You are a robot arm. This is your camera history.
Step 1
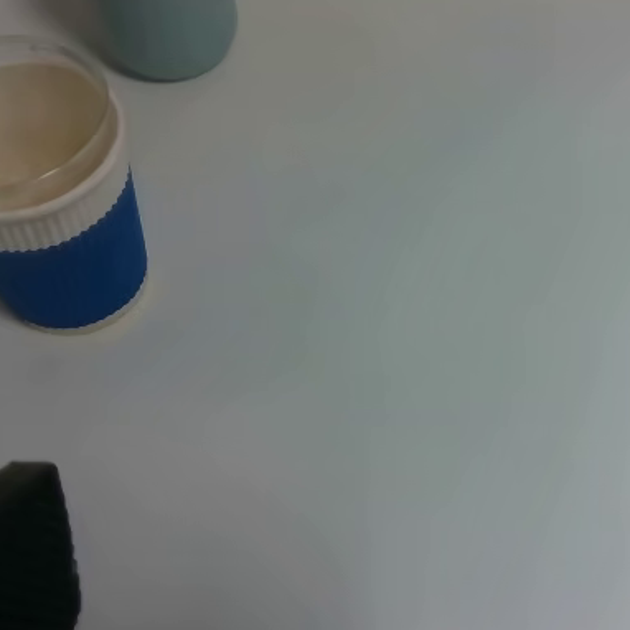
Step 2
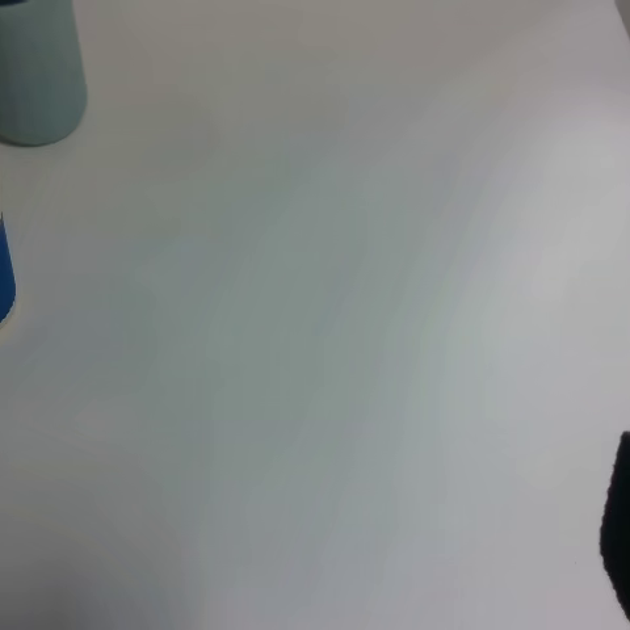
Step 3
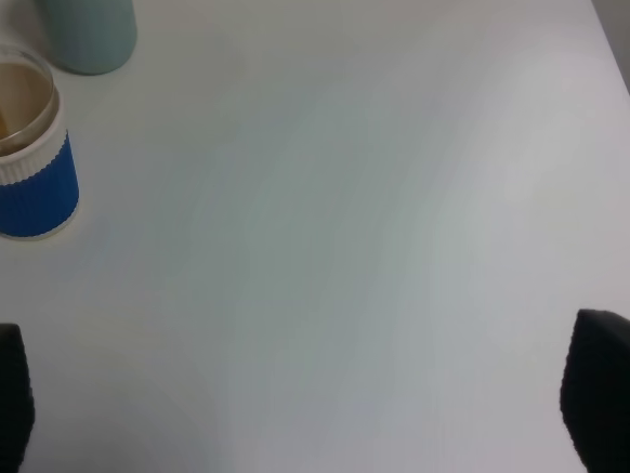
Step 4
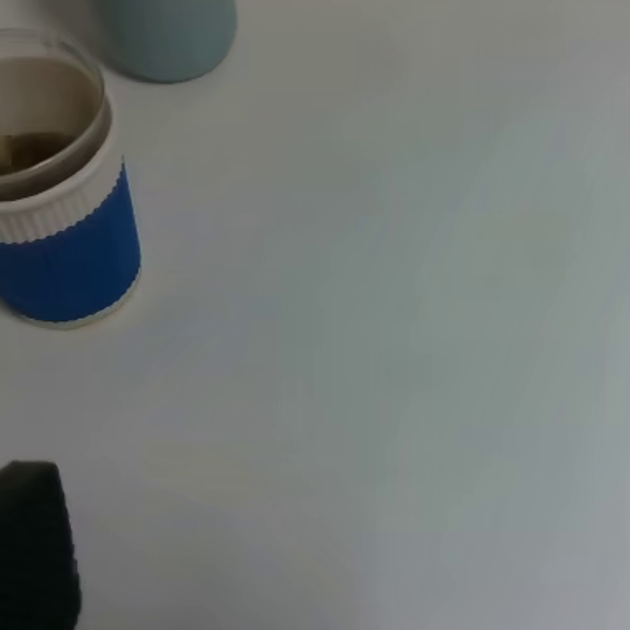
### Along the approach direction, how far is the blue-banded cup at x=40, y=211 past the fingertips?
approx. 20.3 centimeters

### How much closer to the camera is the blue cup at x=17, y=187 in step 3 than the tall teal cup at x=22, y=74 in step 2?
7.9 centimeters

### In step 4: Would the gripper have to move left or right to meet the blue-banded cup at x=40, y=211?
left

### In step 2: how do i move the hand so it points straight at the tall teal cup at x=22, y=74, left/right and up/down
12.9 centimeters left / 3.4 centimeters up

